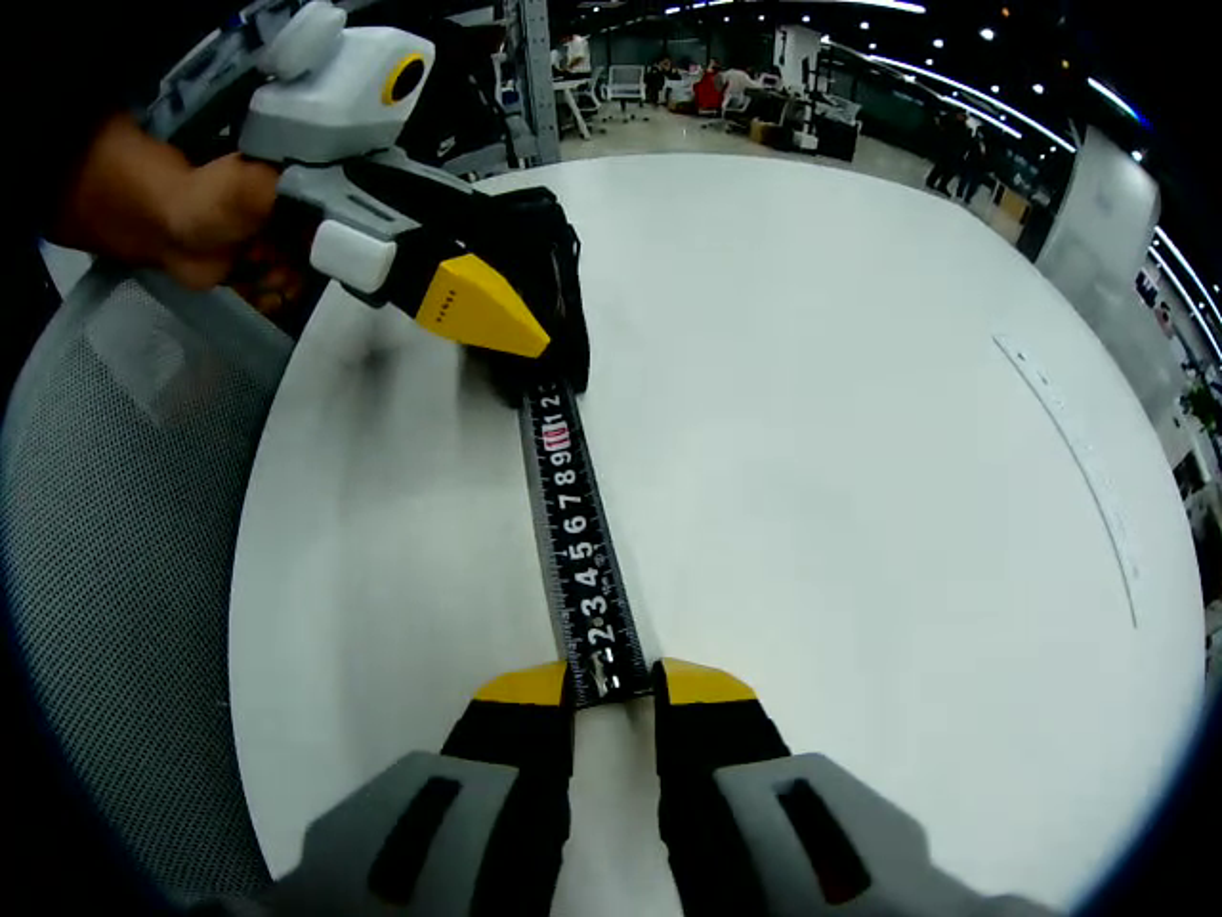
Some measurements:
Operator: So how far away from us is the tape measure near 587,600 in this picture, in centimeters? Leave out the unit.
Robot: 12.5
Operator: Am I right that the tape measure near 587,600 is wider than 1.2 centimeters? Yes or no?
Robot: Yes.
